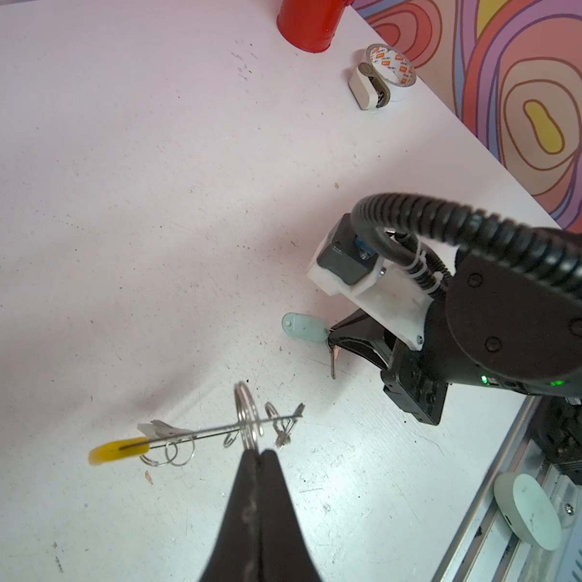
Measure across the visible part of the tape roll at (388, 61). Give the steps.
Real span ≈ 9.6 cm
Edge pixels: (378, 43), (406, 93)
Apparent span = √((406 − 378)² + (93 − 43)²) = 57 px
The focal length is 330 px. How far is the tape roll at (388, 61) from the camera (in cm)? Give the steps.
Depth = focal length × real span / apparent span = 330 × 9.6 / 57 = 55.6 cm
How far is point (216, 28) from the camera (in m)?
0.466
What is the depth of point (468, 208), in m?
0.077
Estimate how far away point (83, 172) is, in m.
0.325
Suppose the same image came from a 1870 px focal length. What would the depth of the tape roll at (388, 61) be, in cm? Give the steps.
Depth = focal length × real span / apparent span = 1870 × 9.6 / 57 = 314.9 cm
